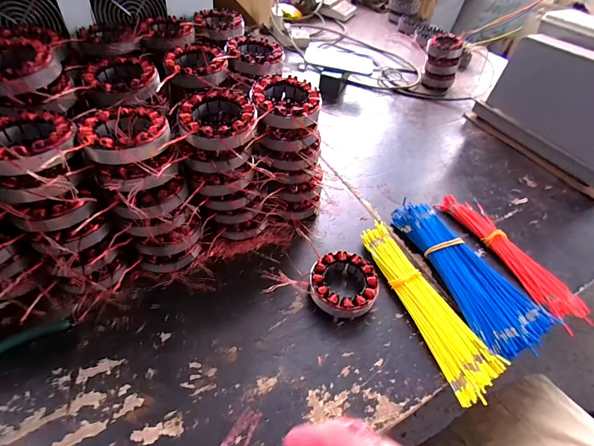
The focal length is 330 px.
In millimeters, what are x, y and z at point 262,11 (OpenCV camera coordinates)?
(-100, -607, 941)

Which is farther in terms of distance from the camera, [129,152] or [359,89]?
[359,89]

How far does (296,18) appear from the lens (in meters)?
1.150

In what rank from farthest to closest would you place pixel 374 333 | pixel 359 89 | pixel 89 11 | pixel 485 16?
pixel 485 16 → pixel 359 89 → pixel 89 11 → pixel 374 333

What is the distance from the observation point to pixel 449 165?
26.40 inches

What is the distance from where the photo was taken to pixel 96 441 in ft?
1.000

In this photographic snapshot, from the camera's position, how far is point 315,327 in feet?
1.324

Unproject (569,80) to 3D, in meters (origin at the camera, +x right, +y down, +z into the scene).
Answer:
(0.518, -0.272, 0.622)

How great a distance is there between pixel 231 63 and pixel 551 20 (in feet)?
2.302

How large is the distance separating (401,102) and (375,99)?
0.065 m

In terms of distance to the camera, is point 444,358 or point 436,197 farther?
point 436,197

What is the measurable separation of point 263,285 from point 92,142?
9.94 inches

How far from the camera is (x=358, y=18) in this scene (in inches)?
49.41

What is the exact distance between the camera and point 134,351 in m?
0.364

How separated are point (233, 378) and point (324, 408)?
0.332 feet

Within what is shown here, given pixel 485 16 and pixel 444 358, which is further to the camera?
pixel 485 16

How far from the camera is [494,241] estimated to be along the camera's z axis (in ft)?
1.668

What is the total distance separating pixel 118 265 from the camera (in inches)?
16.35

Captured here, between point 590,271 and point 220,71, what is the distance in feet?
2.037

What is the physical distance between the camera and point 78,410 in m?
0.319

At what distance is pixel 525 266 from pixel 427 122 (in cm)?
43.0

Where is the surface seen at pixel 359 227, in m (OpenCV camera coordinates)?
(0.100, 0.007, 0.524)

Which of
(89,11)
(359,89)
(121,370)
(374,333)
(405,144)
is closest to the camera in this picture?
(121,370)
